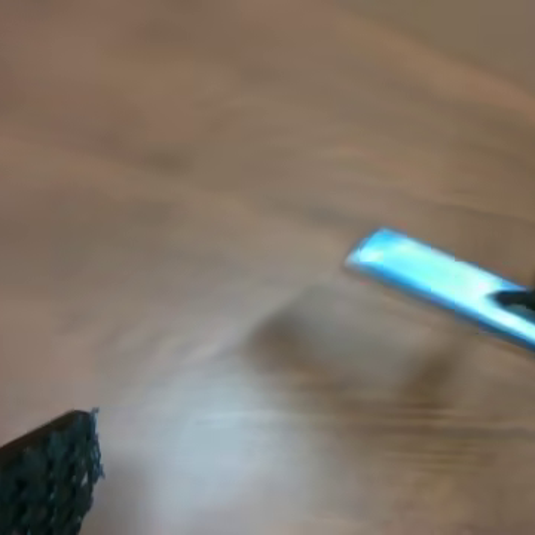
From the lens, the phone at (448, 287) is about 32.3 cm away.
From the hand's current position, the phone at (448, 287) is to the right.
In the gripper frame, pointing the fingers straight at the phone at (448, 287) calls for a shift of 7.4 cm to the right and 8.2 cm down.
